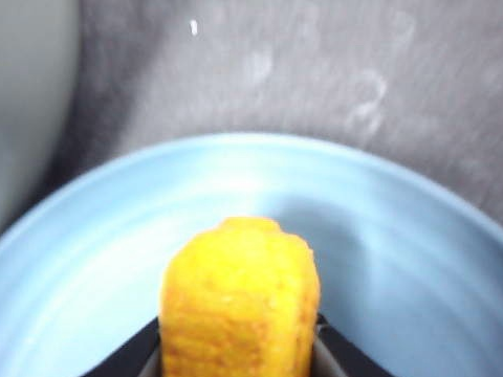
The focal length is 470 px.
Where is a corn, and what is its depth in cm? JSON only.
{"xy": [242, 286], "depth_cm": 10.1}
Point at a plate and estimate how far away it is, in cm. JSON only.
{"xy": [437, 293], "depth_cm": 12.9}
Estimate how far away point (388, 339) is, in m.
0.133
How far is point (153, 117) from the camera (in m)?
0.184
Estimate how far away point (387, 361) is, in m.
0.131
